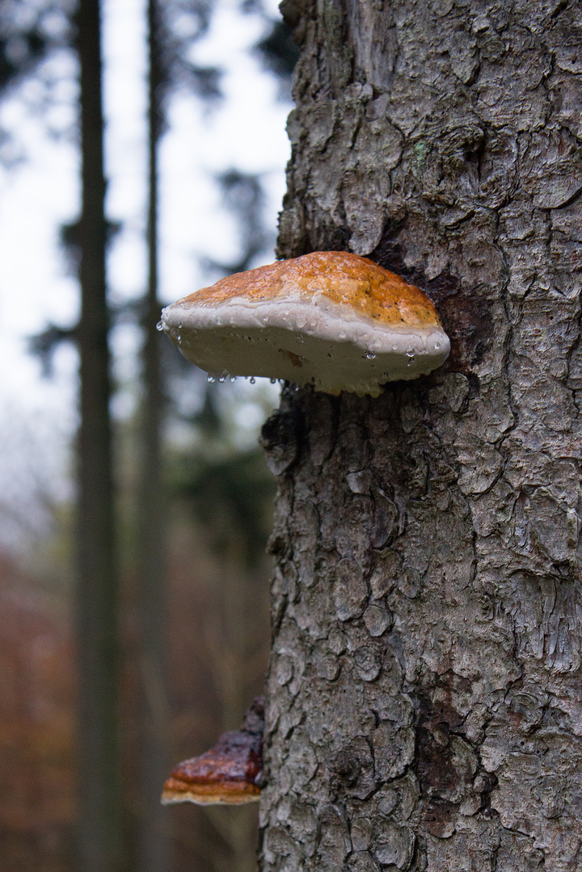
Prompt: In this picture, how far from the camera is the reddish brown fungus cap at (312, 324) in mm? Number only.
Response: 323

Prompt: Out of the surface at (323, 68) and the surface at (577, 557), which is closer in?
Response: surface at (577, 557)

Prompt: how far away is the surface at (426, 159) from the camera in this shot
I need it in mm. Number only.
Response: 394

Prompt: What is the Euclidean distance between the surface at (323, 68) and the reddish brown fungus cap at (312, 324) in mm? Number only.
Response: 210

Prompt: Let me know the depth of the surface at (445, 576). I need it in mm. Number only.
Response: 376

